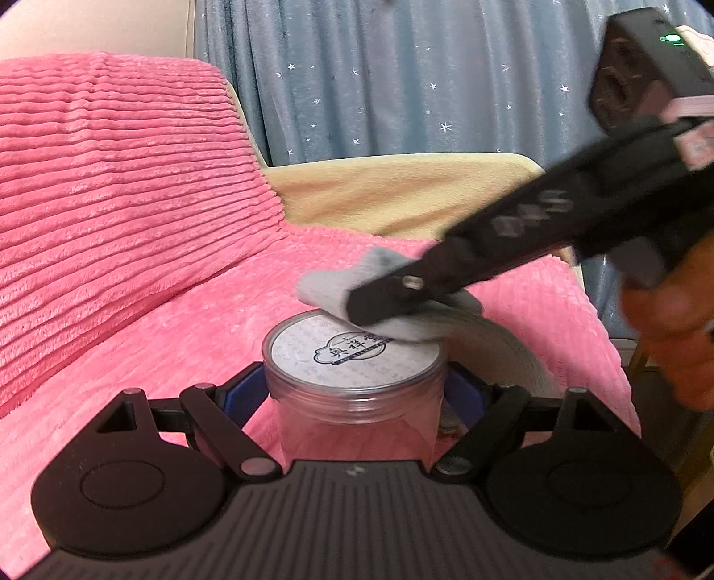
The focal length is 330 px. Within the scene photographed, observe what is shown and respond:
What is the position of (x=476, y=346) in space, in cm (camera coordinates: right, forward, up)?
(4.7, 12.7, -2.1)

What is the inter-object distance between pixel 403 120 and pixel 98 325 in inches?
27.51

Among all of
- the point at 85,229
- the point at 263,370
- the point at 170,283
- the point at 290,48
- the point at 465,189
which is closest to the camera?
the point at 263,370

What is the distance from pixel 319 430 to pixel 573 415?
80mm

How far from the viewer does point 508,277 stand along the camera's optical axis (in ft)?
1.288

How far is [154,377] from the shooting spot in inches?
9.60

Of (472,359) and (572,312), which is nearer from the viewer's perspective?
(472,359)

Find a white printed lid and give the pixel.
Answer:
(357, 348)

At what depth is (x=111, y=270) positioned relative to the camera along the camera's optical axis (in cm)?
31.3

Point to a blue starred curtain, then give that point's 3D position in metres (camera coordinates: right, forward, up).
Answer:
[402, 80], at (0.091, 0.616, 0.483)

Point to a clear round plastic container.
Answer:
(357, 393)

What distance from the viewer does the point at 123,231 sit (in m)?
0.331

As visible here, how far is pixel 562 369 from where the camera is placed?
22.9 cm

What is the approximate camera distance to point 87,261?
283 mm

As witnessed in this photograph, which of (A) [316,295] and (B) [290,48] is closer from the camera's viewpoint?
(A) [316,295]

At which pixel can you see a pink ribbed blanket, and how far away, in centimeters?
(134,268), 34.4 centimeters

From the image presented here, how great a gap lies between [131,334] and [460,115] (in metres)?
0.724

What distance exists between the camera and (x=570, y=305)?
0.320 metres

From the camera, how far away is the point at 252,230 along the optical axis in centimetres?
57.4

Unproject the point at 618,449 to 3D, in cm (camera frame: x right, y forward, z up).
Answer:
(6.1, 5.3, -3.7)

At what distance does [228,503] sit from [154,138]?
0.528 m

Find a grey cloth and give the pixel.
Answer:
(339, 286)
